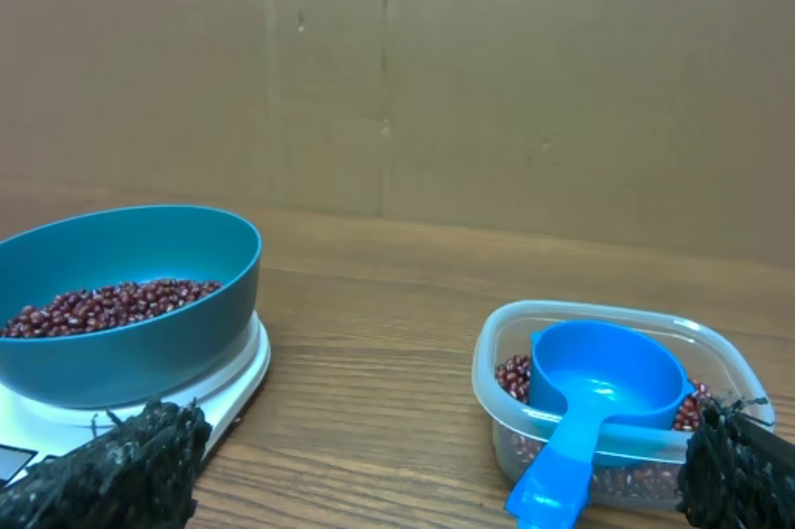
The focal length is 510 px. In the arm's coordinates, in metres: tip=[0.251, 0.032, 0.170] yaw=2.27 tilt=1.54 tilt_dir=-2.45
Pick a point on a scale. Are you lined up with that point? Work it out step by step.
Scale: at (16, 433)
Spot straight below the gripper: below the picture
Gap right in the picture ≈ -0.237 m
Gap up in the picture ≈ 0.136 m
Picture right, in the arm's axes = (cos(yaw), sin(yaw)) = (cos(2.27), sin(2.27)) = (-0.644, 0.765)
Picture up, in the arm's axes = (-sin(yaw), cos(yaw)) = (-0.765, -0.644)
Move = gap right × picture right + gap up × picture up = -0.237 × (-0.644, 0.765) + 0.136 × (-0.765, -0.644) = (0.049, -0.269) m
Target = tip + move = (0.251, 0.032) + (0.049, -0.269) = (0.300, -0.237) m
Distance to move = √(0.049² + (-0.269)²) = 0.273 m
Lined up (within 0.02 m)? 0.273 ≥ 0.02, so no
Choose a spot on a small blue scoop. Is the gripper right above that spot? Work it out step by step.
Small blue scoop: at (612, 372)
Spot straight below the gripper: below the picture
Gap right in the picture ≈ 0.112 m
Gap up in the picture ≈ 0.185 m
Picture right, in the arm's axes = (cos(yaw), sin(yaw)) = (cos(2.27), sin(2.27)) = (-0.644, 0.765)
Picture up, in the arm's axes = (-sin(yaw), cos(yaw)) = (-0.765, -0.644)
Move = gap right × picture right + gap up × picture up = 0.112 × (-0.644, 0.765) + 0.185 × (-0.765, -0.644) = (-0.214, -0.033) m
Target = tip + move = (0.251, 0.032) + (-0.214, -0.033) = (0.037, -0.001) m
Distance to move = √((-0.214)² + (-0.033)²) = 0.217 m
Lined up (within 0.02 m)? 0.217 ≥ 0.02, so no
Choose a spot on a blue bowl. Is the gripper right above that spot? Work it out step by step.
Blue bowl: at (106, 367)
Spot straight below the gripper: below the picture
Gap right in the picture ≈ -0.168 m
Gap up in the picture ≈ 0.128 m
Picture right, in the arm's axes = (cos(yaw), sin(yaw)) = (cos(2.27), sin(2.27)) = (-0.644, 0.765)
Picture up, in the arm's axes = (-sin(yaw), cos(yaw)) = (-0.765, -0.644)
Move = gap right × picture right + gap up × picture up = -0.168 × (-0.644, 0.765) + 0.128 × (-0.765, -0.644) = (0.010, -0.211) m
Target = tip + move = (0.251, 0.032) + (0.010, -0.211) = (0.261, -0.179) m
Distance to move = √(0.010² + (-0.211)²) = 0.211 m
Lined up (within 0.02 m)? 0.211 ≥ 0.02, so no
